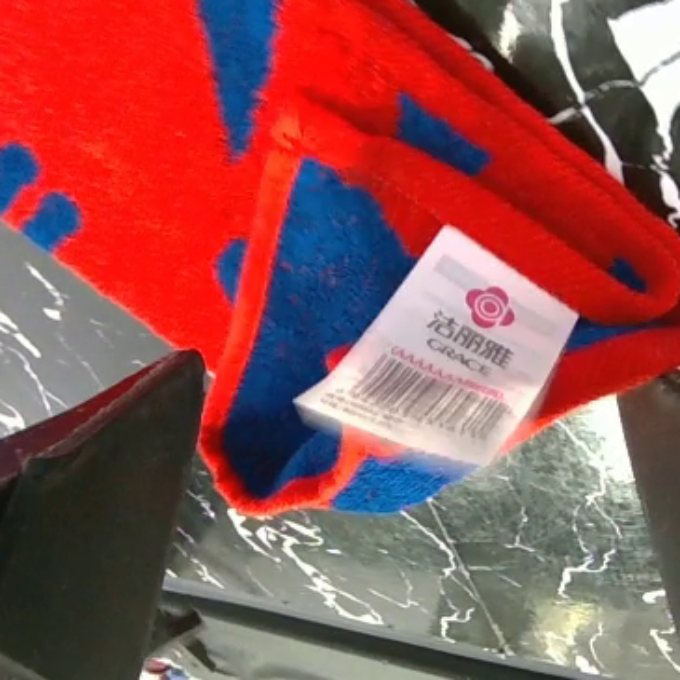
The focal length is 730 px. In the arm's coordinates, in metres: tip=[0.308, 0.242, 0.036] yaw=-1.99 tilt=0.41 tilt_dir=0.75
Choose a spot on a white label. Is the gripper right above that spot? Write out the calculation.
White label: at (453, 364)
Spot straight below the gripper: (452, 286)
Error right in the image ≈ 0.010 m
Error up in the image ≈ 0.004 m
Image right, in the arm's axes = (cos(yaw), sin(yaw)) = (cos(-1.99), sin(-1.99)) = (-0.407, -0.913)
Image up, in the arm's axes = (-sin(yaw), cos(yaw)) = (0.913, -0.407)
Move = error right * image right + error up * image up = 0.010 * (-0.407, -0.913) + 0.004 * (0.913, -0.407) = (0.000, -0.011) m
Target = tip + move = (0.308, 0.242) + (0.000, -0.011) = (0.308, 0.231) m
Length of the move = sqrt(0.000^2 + (-0.011)^2) = 0.011 m
Lined up (within 0.02 m)? 0.011 < 0.02, so yes
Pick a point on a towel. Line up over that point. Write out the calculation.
Towel: at (101, 23)
Spot straight below the gripper: (452, 286)
Error right in the image ≈ -0.072 m
Error up in the image ≈ 0.056 m
Image right, in the arm's axes = (cos(yaw), sin(yaw)) = (cos(-1.99), sin(-1.99)) = (-0.407, -0.913)
Image up, in the arm's axes = (-sin(yaw), cos(yaw)) = (0.913, -0.407)
Move = error right * image right + error up * image up = -0.072 * (-0.407, -0.913) + 0.056 * (0.913, -0.407) = (0.080, 0.043) m
Target = tip + move = (0.308, 0.242) + (0.080, 0.043) = (0.388, 0.285) m
Length of the move = sqrt(0.080^2 + 0.043^2) = 0.091 m
Lined up before the move (within 0.02 m)? 0.091 >= 0.02, so no
